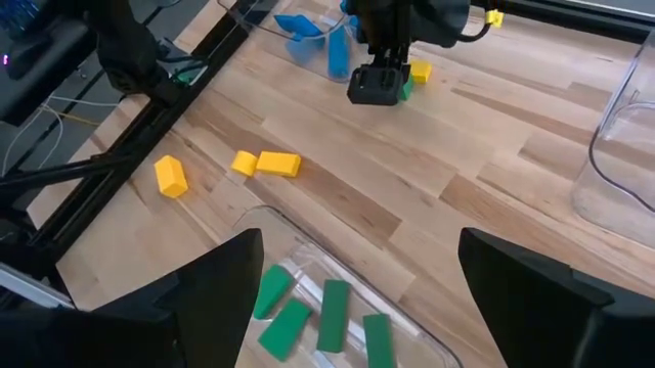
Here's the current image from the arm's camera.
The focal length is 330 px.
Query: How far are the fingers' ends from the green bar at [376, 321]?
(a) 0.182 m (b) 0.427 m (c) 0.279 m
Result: c
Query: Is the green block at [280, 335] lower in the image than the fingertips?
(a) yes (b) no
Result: a
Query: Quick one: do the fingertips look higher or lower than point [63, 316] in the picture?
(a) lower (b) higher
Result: b
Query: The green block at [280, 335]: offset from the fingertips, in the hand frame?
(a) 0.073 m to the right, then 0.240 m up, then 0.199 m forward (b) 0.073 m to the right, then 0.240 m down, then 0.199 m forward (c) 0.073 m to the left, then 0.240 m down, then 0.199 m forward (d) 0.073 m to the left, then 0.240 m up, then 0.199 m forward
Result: c
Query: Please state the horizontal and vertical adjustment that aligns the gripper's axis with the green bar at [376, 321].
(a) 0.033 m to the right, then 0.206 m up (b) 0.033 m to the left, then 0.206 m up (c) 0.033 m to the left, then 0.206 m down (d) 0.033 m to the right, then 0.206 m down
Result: d
